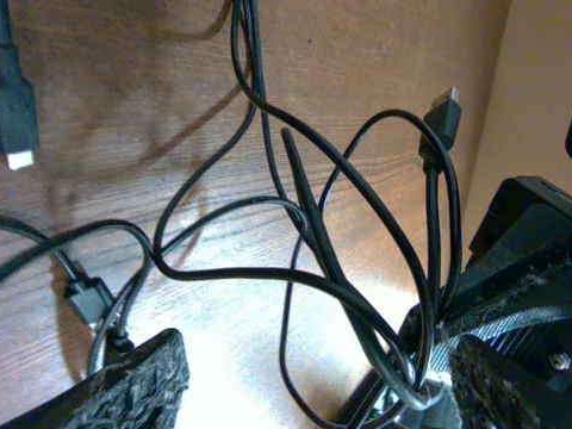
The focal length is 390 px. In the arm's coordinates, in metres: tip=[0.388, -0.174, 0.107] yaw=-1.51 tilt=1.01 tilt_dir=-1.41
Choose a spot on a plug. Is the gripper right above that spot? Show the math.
Plug: at (10, 88)
Going straight down, the gripper lands at: (74, 238)
Offset right in the image ≈ -0.011 m
Offset up in the image ≈ 0.058 m
Image right, in the arm's axes = (cos(yaw), sin(yaw)) = (cos(-1.51), sin(-1.51)) = (0.061, -0.998)
Image up, in the arm's axes = (-sin(yaw), cos(yaw)) = (0.998, 0.061)
Move = offset right * image right + offset up * image up = -0.011 * (0.061, -0.998) + 0.058 * (0.998, 0.061) = (0.057, 0.015) m
New position = tip + move = (0.388, -0.174) + (0.057, 0.015) = (0.445, -0.159) m
Length of the move = sqrt(0.057^2 + 0.015^2) = 0.059 m
Lined up (within 0.02 m)? 0.059 >= 0.02, so no
